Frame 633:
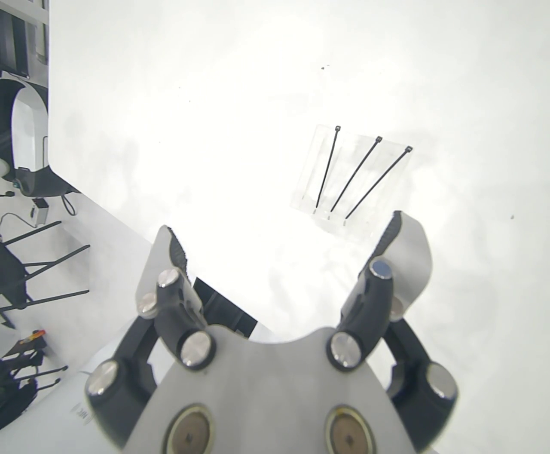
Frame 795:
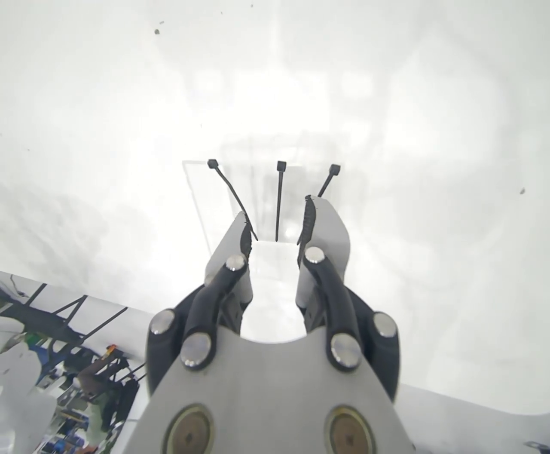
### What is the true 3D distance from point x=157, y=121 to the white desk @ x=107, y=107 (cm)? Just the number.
4.3

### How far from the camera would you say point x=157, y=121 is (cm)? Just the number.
14.5

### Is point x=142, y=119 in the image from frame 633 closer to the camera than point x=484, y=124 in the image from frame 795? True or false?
False.

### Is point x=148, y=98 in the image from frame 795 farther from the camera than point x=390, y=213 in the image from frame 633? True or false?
False.

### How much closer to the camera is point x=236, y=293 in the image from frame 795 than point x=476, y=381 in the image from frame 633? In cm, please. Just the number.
14.9

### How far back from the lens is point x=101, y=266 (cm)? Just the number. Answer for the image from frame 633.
178.4

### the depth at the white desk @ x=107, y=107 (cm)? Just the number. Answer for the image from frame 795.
14.7

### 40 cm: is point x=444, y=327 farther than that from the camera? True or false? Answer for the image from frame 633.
False.

